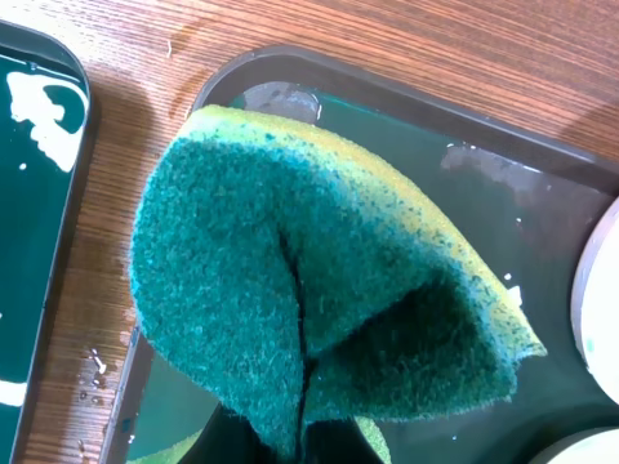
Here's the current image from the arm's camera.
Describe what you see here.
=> A dark gripper pinches a folded, soft, green piece of sponge or cloth above a wet dark tray on a wood-grain surface, with part of another tray on the left and two partly visible white rounded objects on the right.
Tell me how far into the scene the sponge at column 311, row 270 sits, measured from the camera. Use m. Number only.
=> 0.066
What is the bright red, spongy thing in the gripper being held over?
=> It's green with a yellowish edge, not red, and it's over a dark tray.
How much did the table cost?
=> The photo can't show what the table cost.
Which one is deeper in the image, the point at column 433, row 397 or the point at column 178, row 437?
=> point at column 178, row 437
